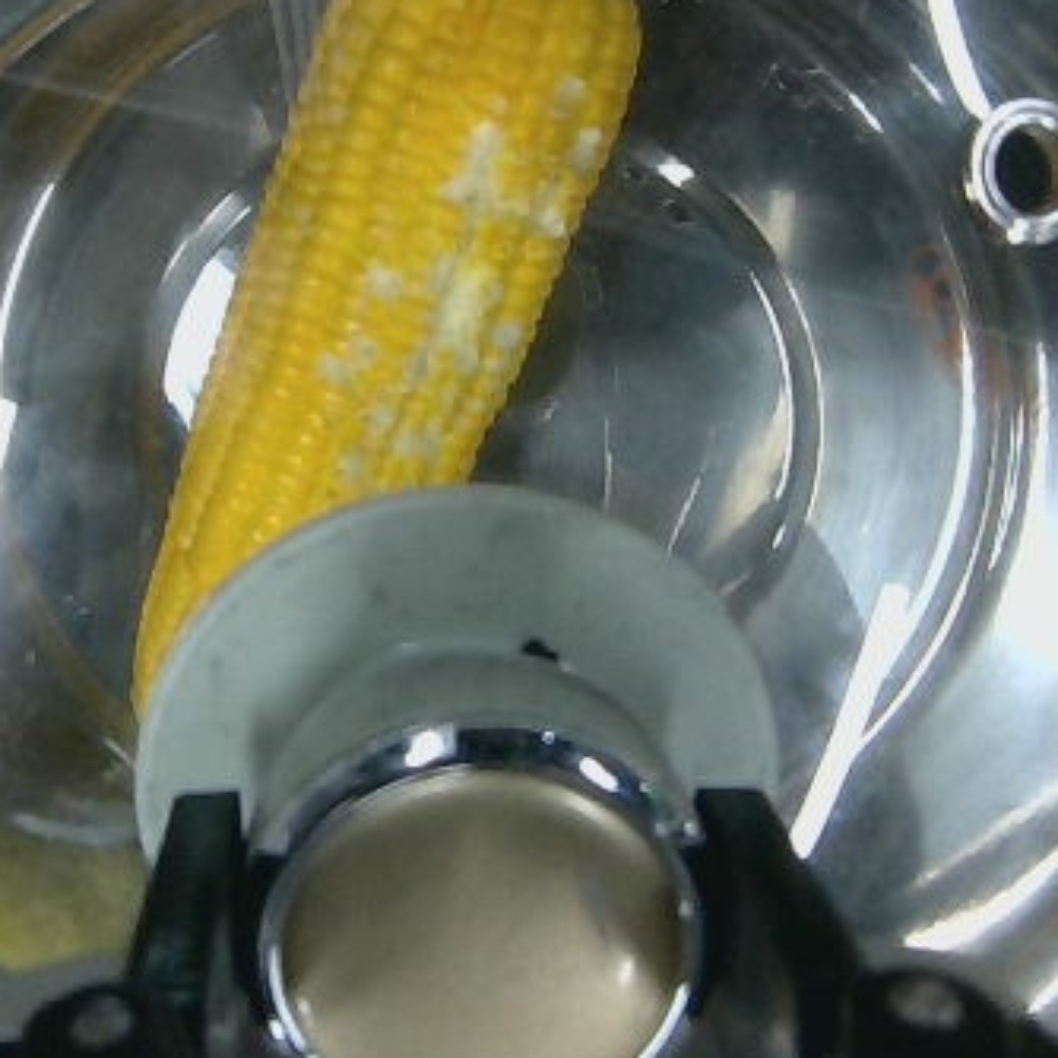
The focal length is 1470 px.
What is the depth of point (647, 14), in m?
0.234
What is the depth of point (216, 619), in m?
0.160
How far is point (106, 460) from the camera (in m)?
0.280
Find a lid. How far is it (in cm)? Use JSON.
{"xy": [955, 324], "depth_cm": 25.5}
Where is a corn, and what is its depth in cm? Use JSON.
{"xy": [460, 102], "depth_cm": 22.0}
